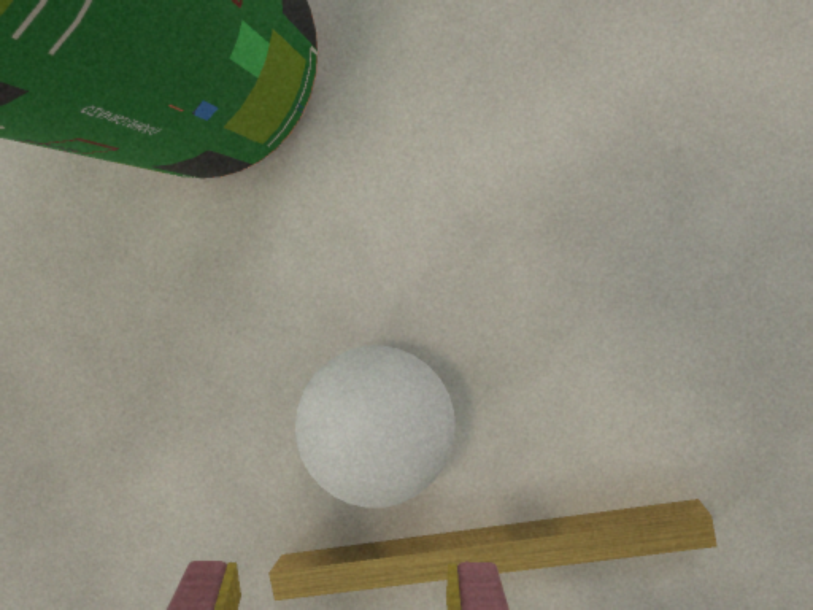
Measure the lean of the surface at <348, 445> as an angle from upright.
82 degrees.

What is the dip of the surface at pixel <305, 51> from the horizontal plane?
90 degrees.

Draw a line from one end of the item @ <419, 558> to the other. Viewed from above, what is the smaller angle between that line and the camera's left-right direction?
11 degrees.

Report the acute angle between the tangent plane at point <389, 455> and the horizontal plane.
22 degrees.

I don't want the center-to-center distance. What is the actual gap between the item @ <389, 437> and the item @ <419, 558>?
2.0 cm.

